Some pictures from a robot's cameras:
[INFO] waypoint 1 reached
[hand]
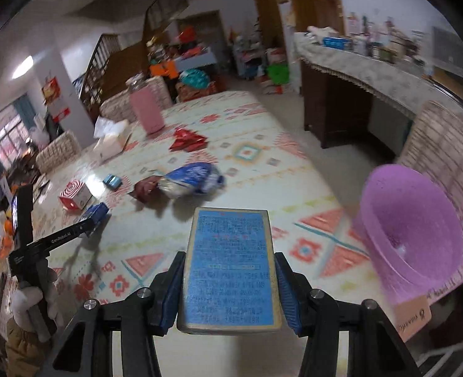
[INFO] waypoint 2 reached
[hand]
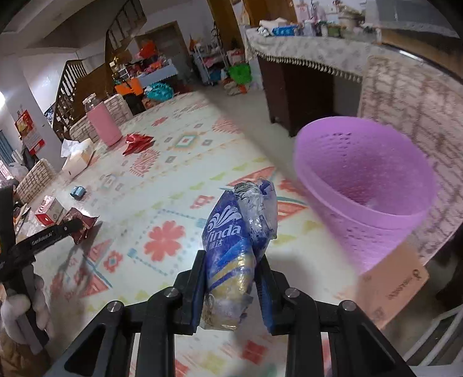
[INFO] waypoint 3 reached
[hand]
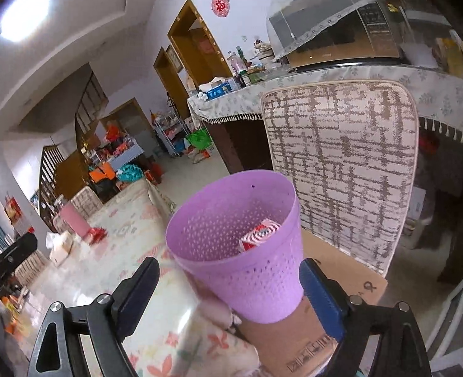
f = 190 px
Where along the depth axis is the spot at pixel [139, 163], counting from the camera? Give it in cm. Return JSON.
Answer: {"answer_cm": 297.4}
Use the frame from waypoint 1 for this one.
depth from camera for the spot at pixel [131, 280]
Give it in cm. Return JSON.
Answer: {"answer_cm": 20.9}
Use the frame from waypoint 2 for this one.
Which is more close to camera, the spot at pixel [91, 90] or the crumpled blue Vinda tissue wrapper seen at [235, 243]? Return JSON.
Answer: {"answer": "crumpled blue Vinda tissue wrapper seen at [235, 243]"}
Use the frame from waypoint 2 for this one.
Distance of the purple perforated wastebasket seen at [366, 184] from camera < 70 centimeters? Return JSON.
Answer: {"answer": true}
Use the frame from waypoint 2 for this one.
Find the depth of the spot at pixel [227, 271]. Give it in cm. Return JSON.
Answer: {"answer_cm": 8.6}
